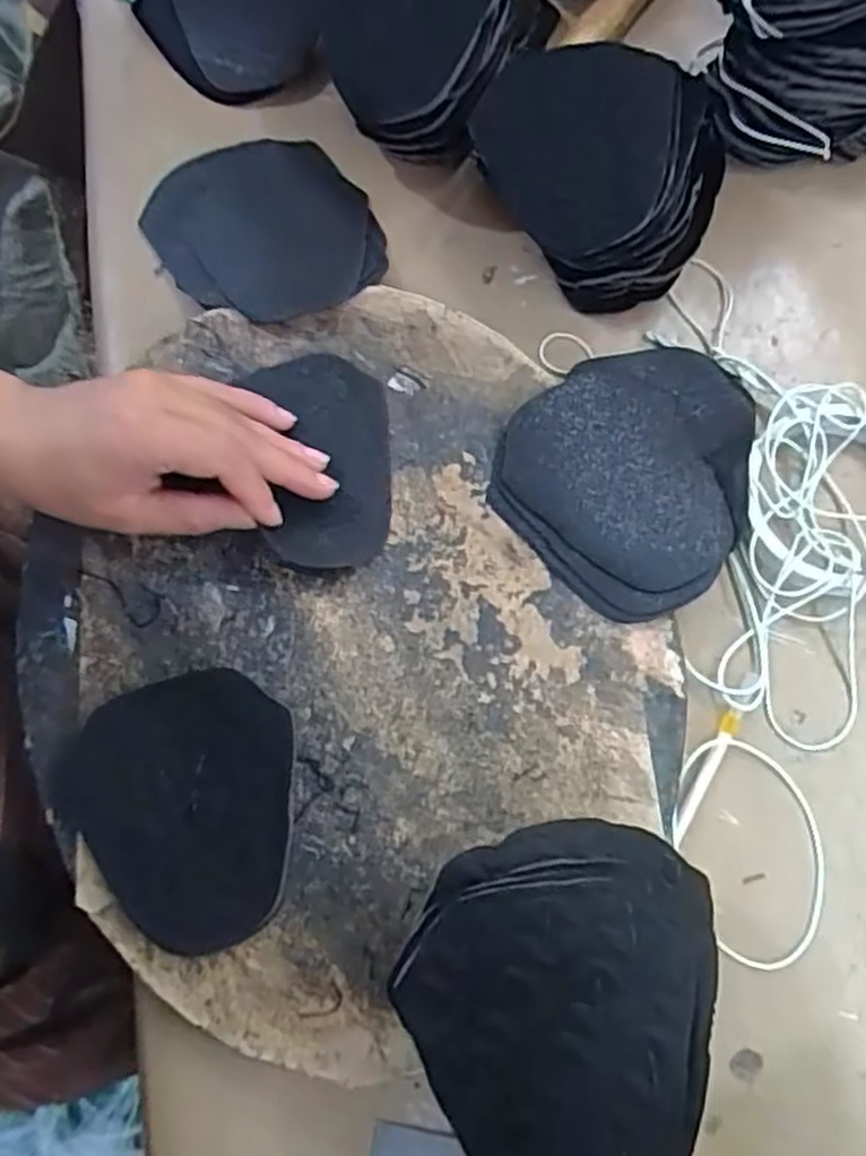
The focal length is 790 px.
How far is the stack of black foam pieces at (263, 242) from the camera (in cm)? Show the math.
Edges: (140, 231), (382, 231)
Physical span ≈ 12.7 cm
Apparent span = 382 - 140 = 242 px
Distance = focal length × physical span / apparent span = 790 × 12.7 / 242 = 41.5 cm
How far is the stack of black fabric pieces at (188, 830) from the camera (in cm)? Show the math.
Edges: (194, 671), (194, 957)
Physical span ≈ 12.0 cm
Apparent span = 957 - 671 = 286 px
Distance = focal length × physical span / apparent span = 790 × 12.0 / 286 = 33.1 cm
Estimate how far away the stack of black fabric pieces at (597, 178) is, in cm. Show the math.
Edges: (597, 42), (597, 314)
Physical span ≈ 13.7 cm
Apparent span = 314 - 42 = 272 px
Distance = focal length × physical span / apparent span = 790 × 13.7 / 272 = 39.8 cm
